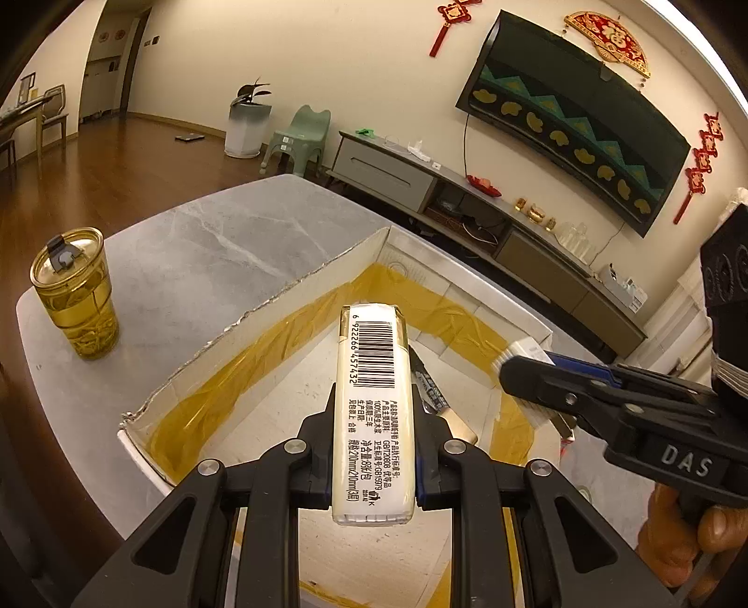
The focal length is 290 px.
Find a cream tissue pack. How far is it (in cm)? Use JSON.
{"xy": [372, 356], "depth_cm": 9.0}
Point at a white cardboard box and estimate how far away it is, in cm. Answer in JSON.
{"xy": [262, 309], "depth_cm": 16.0}
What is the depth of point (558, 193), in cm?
135.7
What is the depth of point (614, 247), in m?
1.32
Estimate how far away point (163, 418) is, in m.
0.12
